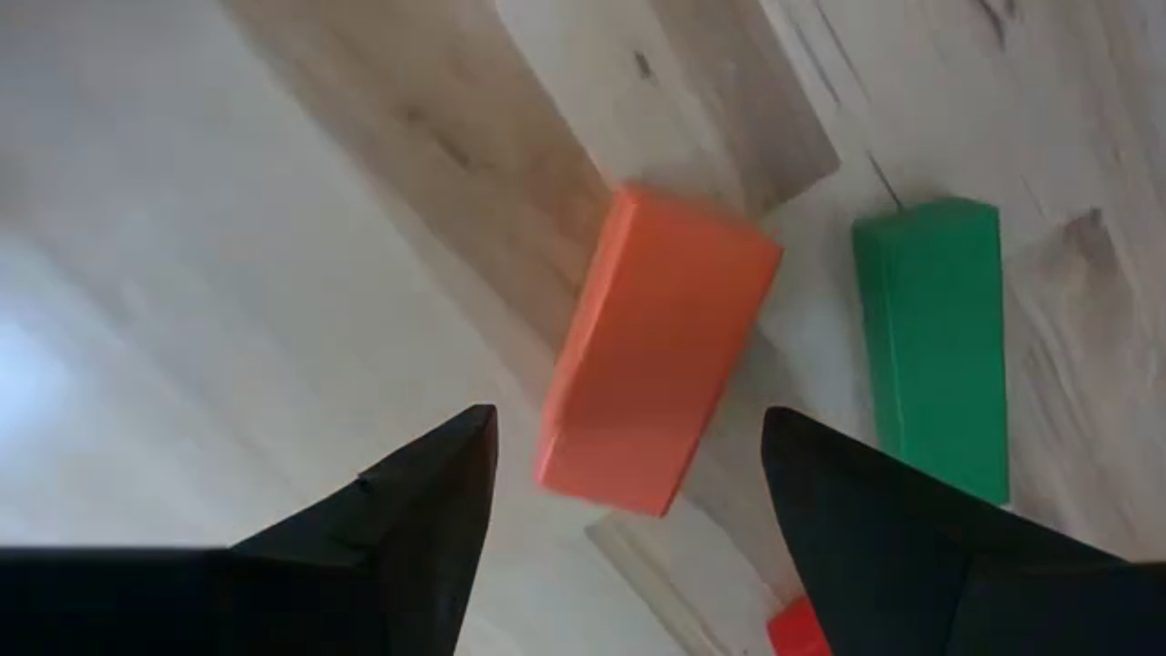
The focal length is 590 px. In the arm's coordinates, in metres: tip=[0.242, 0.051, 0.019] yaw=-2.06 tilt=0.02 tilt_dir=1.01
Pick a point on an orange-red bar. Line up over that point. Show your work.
Orange-red bar: at (658, 347)
Where the gripper would land: (639, 414)
Offset right in the image ≈ 0.004 m
Offset up in the image ≈ 0.014 m
Image right, in the arm's axes = (cos(yaw), sin(yaw)) = (cos(-2.06), sin(-2.06)) = (-0.470, -0.883)
Image up, in the arm's axes = (-sin(yaw), cos(yaw)) = (0.883, -0.470)
Move = offset right × image right + offset up × image up = 0.004 × (-0.470, -0.883) + 0.014 × (0.883, -0.470) = (0.010, -0.010) m
Goal = tip + move = (0.242, 0.051) + (0.010, -0.010) = (0.252, 0.041) m
Distance to move = √(0.010² + (-0.010)²) = 0.014 m
Lined up before the move (within 0.02 m)? 0.014 < 0.02, so yes
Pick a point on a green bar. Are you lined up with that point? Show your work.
Green bar: at (939, 347)
Where the gripper would land: (639, 414)
Offset right in the image ≈ 0.067 m
Offset up in the image ≈ 0.008 m
Image right, in the arm's axes = (cos(yaw), sin(yaw)) = (cos(-2.06), sin(-2.06)) = (-0.470, -0.883)
Image up, in the arm's axes = (-sin(yaw), cos(yaw)) = (0.883, -0.470)
Move = offset right × image right + offset up × image up = 0.067 × (-0.470, -0.883) + 0.008 × (0.883, -0.470) = (-0.024, -0.063) m
Goal = tip + move = (0.242, 0.051) + (-0.024, -0.063) = (0.218, -0.012) m
Distance to move = √((-0.024)² + (-0.063)²) = 0.067 m
Lined up (within 0.02 m)? 0.067 ≥ 0.02, so no
